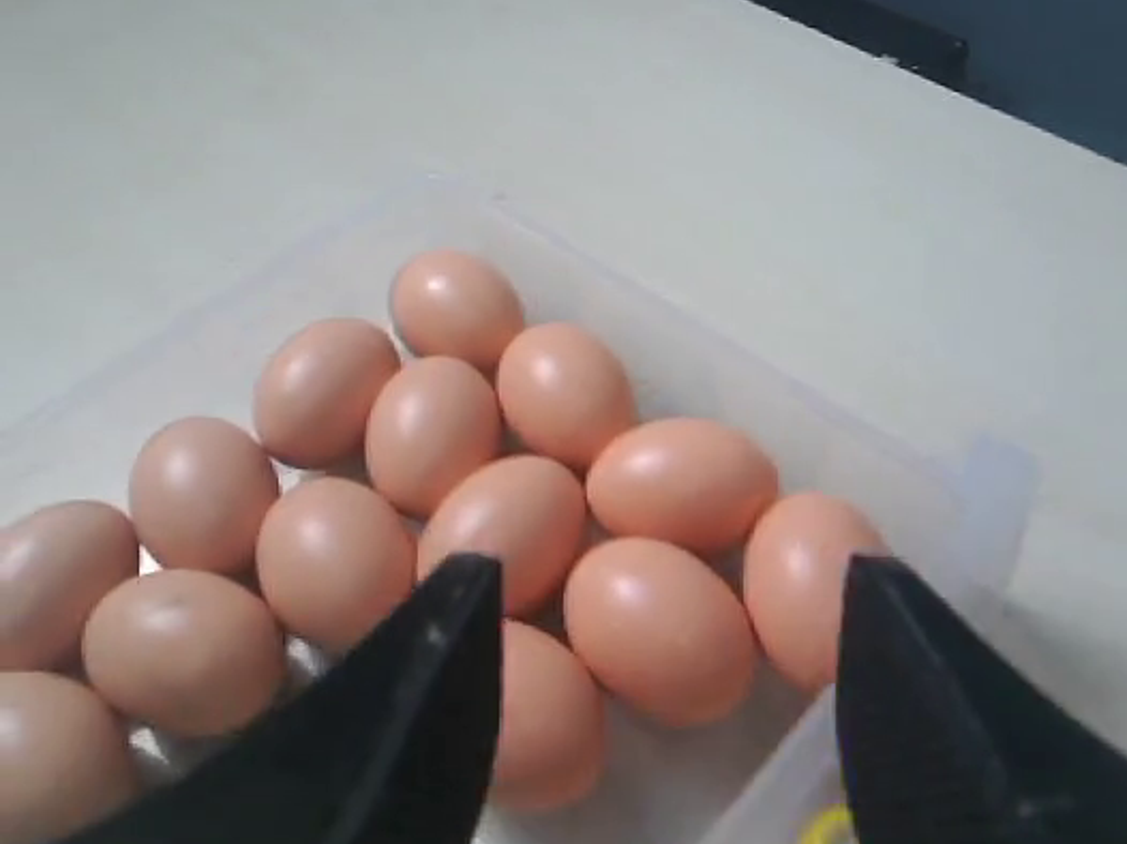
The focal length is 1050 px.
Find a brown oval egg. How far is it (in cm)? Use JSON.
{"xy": [658, 628], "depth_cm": 27.8}
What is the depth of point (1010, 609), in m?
0.33
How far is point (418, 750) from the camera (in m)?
0.09
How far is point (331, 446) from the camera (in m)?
0.34
